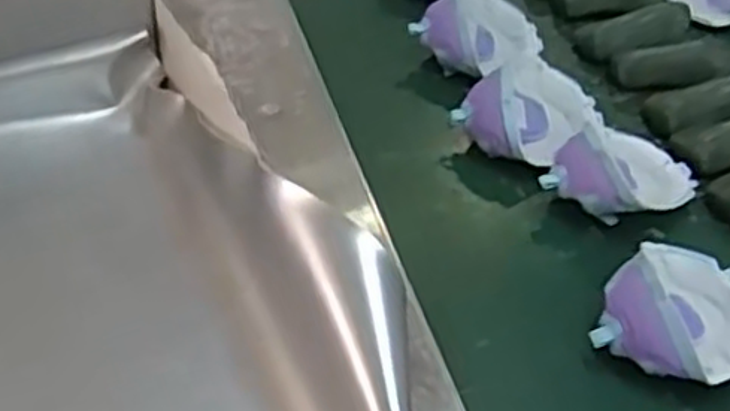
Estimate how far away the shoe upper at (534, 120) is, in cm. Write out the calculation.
Opposite edges: (484, 153), (565, 74)
Physical size: about 11.5 cm
Apparent size = sqrt((565 - 484)^2 + (153 - 74)^2) = 113 px
Focal length: about 940 px
Depth = focal length * physical size / apparent size = 940 * 11.5 / 113 = 95.7 cm
